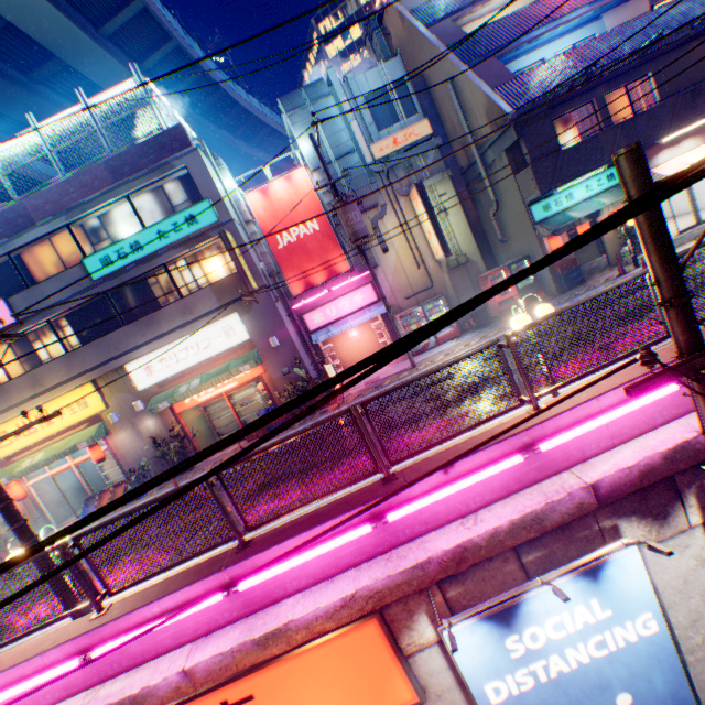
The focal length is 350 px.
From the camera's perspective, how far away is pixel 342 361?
1992cm

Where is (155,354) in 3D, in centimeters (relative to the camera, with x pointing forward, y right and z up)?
(1527, -852, -7)

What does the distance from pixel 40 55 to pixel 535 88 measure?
2776 centimetres

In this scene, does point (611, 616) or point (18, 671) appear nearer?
point (611, 616)

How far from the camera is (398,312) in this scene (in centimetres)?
1719

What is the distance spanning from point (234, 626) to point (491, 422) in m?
6.31

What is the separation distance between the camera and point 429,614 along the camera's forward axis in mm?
5047

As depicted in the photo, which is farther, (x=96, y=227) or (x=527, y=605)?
(x=96, y=227)

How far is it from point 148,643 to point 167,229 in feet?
45.4

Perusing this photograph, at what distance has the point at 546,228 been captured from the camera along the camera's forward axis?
1471 cm

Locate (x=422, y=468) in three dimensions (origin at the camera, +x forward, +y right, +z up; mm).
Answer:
(5336, 1059, -1759)

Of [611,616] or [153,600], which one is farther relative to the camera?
[153,600]

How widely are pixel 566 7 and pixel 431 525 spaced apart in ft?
71.2

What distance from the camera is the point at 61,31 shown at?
18.8m

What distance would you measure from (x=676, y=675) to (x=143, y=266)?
714 inches

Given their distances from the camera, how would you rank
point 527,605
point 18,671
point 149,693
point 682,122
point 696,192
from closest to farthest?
1. point 527,605
2. point 149,693
3. point 18,671
4. point 682,122
5. point 696,192

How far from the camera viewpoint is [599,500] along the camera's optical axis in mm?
4738

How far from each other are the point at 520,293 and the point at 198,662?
16793 mm

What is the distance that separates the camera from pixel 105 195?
14.2 metres

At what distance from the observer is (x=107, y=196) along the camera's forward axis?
14219 mm

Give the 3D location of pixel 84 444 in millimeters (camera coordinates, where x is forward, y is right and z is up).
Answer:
(14820, -11277, -3867)

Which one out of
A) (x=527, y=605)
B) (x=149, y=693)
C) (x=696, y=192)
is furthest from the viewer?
(x=696, y=192)

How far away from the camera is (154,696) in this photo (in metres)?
4.85
